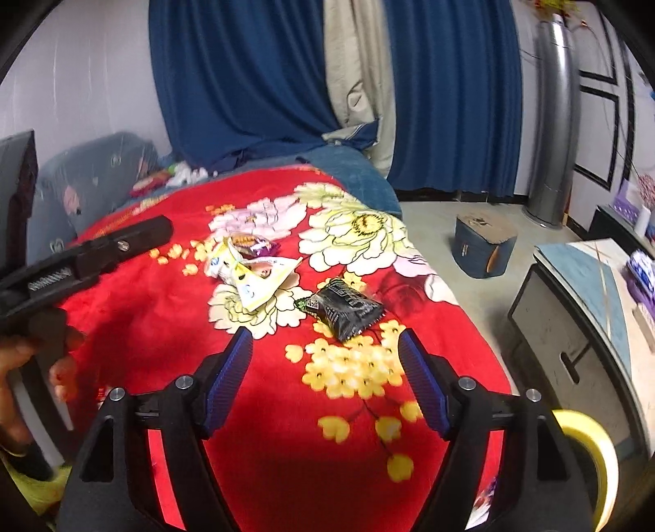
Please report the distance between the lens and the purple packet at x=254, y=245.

roughly 11.0 inches

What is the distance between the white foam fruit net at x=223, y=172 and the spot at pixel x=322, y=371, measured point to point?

can't see any white foam fruit net

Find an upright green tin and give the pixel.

not in view

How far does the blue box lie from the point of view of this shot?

roughly 37.8 inches

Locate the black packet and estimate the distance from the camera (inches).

x=344, y=311, 7.9 inches

